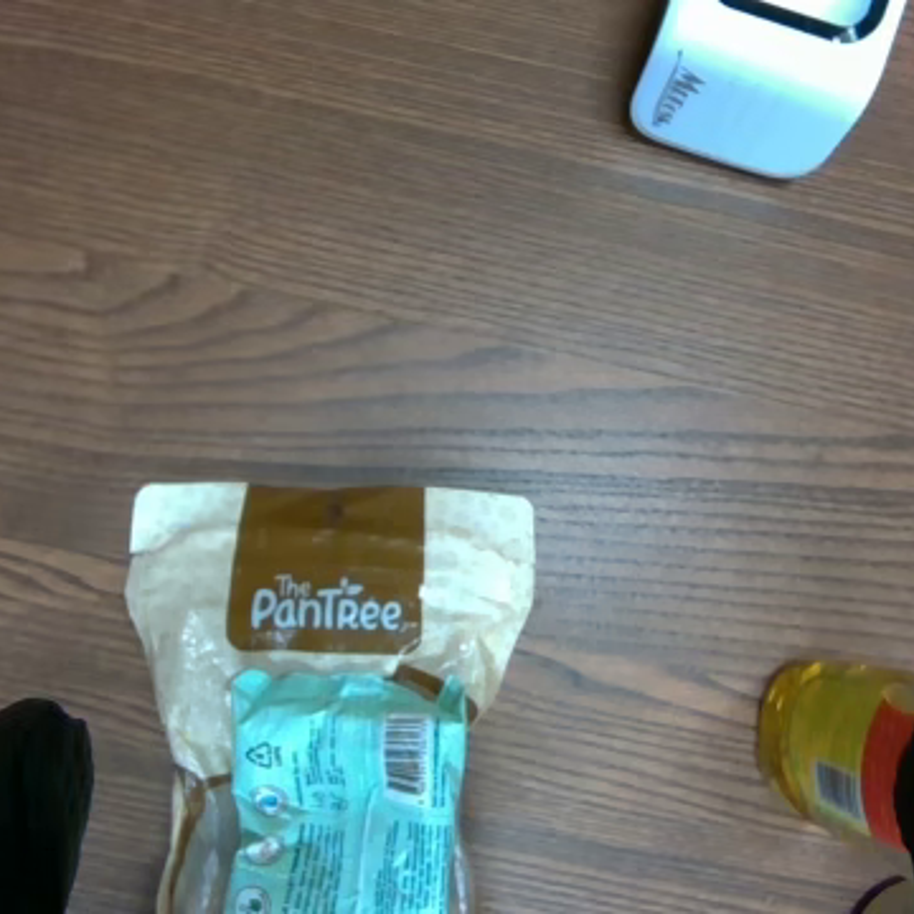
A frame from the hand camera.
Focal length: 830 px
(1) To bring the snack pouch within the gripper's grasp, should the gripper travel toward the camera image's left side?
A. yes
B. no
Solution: A
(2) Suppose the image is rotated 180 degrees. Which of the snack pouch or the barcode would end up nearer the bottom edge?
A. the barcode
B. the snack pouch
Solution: B
